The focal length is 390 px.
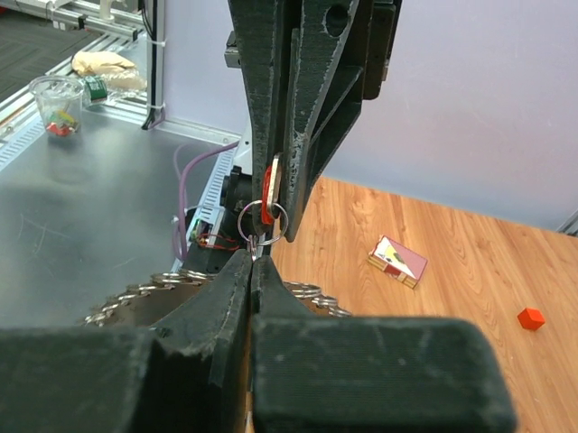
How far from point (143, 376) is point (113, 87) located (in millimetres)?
965

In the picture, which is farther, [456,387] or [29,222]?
[29,222]

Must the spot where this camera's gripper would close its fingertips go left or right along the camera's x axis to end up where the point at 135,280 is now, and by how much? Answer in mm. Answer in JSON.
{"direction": "left", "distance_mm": 205}

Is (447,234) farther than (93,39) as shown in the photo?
No

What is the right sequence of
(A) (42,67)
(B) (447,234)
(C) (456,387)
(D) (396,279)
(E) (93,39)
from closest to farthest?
(C) (456,387) → (D) (396,279) → (B) (447,234) → (E) (93,39) → (A) (42,67)

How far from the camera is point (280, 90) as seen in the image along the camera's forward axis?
0.449 feet

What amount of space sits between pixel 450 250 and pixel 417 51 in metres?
0.383

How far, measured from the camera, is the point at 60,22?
3.635 ft

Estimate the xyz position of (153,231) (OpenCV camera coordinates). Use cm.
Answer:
(-22.0, 2.4, 61.8)

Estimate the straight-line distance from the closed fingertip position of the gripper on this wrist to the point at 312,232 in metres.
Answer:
0.566

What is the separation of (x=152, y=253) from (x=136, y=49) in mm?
761

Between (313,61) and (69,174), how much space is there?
665 mm

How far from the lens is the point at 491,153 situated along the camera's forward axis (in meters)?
0.856

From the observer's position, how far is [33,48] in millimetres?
2647

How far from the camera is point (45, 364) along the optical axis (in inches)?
1.24

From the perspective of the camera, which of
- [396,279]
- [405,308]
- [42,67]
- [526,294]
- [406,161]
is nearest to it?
[405,308]

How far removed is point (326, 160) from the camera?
0.176 m

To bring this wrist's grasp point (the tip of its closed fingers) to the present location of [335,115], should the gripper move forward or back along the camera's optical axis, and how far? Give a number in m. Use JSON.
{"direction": "forward", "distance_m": 0.030}

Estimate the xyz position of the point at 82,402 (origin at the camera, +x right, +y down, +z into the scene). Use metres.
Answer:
(-0.016, 0.015, 0.030)

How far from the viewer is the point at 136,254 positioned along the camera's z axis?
1.892ft

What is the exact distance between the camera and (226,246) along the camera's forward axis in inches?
24.54

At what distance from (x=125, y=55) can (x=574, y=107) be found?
41.79 inches

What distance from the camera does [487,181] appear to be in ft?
2.957

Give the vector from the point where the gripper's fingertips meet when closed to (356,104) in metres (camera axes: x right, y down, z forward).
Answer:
(0.045, -0.070, 0.036)

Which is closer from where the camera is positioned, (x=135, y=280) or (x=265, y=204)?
(x=265, y=204)

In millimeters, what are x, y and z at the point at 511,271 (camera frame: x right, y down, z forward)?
(430, 107, 769)

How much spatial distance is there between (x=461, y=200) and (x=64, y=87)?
0.896 m
